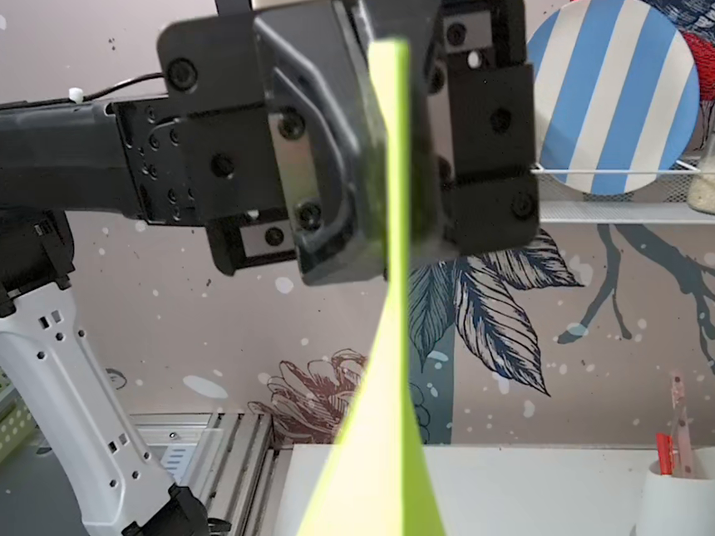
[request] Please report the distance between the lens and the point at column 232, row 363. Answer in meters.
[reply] Estimated at 0.808 meters.
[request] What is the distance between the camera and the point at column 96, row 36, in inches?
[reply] It's about 26.0 inches away.
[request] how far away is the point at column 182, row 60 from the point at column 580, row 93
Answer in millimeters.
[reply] It comes to 569 millimeters.
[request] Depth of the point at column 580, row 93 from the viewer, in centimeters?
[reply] The point at column 580, row 93 sits about 62.2 centimeters away.
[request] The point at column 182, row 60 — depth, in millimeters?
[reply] It's 149 millimeters away.
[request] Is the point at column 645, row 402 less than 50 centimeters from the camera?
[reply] no
